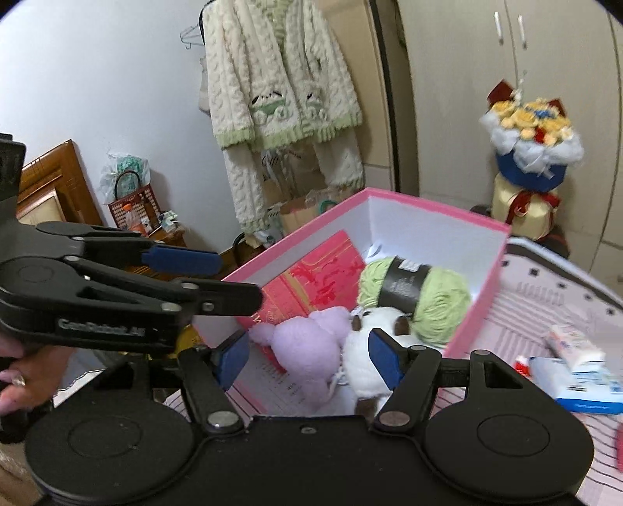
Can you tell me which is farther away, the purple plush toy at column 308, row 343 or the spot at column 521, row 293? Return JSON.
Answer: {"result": "spot at column 521, row 293"}
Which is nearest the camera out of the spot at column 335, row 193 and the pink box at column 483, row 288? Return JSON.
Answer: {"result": "pink box at column 483, row 288"}
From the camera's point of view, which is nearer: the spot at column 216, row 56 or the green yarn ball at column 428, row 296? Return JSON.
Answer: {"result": "green yarn ball at column 428, row 296"}
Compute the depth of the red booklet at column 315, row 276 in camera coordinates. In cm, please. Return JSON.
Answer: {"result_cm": 34.6}
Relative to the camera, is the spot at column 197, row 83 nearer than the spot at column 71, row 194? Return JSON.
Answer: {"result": false}
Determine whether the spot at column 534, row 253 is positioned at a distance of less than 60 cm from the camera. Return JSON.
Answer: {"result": true}
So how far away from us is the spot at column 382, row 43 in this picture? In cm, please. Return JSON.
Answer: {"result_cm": 55.9}
